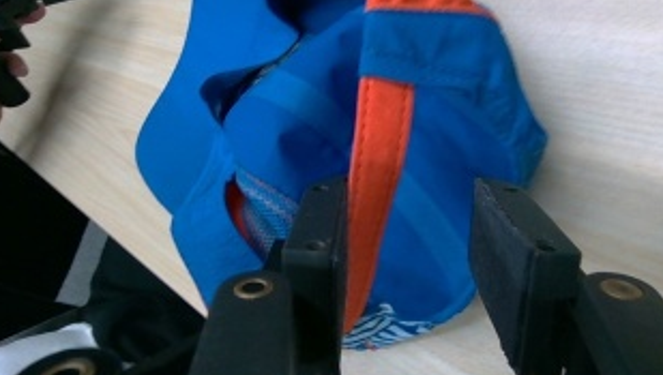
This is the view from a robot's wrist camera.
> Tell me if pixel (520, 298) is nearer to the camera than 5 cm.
no
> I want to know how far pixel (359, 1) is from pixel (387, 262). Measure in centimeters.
12.4 cm
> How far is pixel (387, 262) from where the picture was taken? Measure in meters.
0.162 m
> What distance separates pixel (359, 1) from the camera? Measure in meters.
0.214 m
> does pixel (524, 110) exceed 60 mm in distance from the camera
yes
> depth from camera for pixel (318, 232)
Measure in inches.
3.2 in
